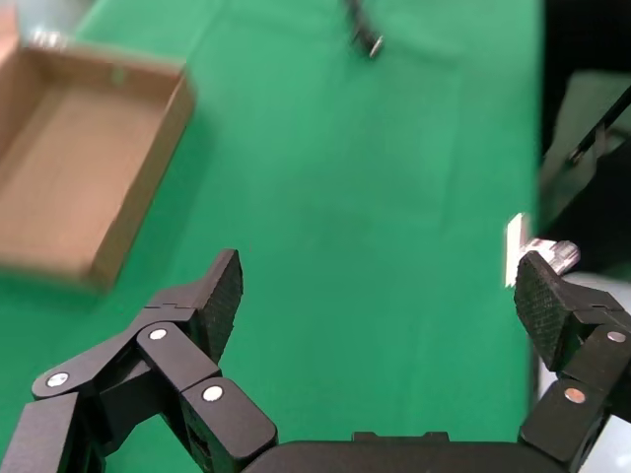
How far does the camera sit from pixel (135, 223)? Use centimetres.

43.2 cm

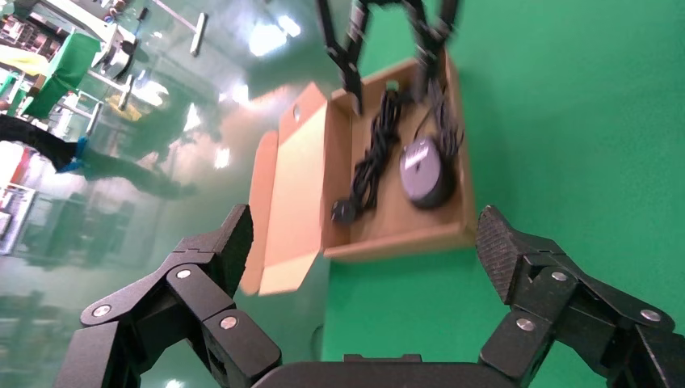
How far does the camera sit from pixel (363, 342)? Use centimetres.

41.7 cm

